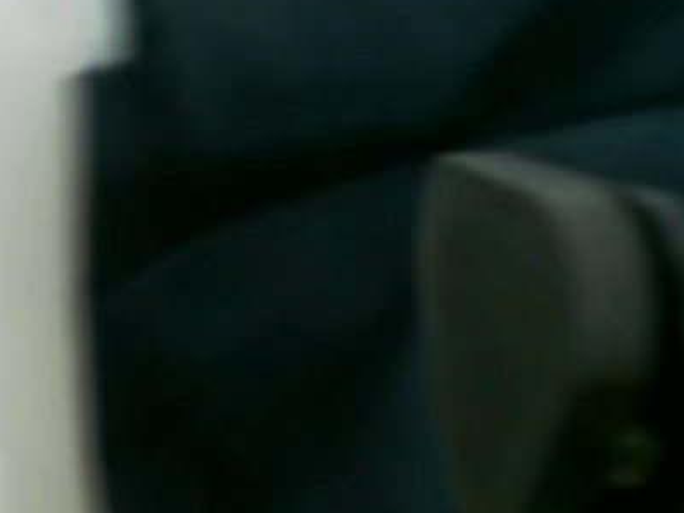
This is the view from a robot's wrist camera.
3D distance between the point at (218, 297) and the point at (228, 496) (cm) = 4.2
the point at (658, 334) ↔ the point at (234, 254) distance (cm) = 12.1
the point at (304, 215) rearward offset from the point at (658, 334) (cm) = 11.4
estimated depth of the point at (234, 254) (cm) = 19.2
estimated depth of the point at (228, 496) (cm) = 19.6
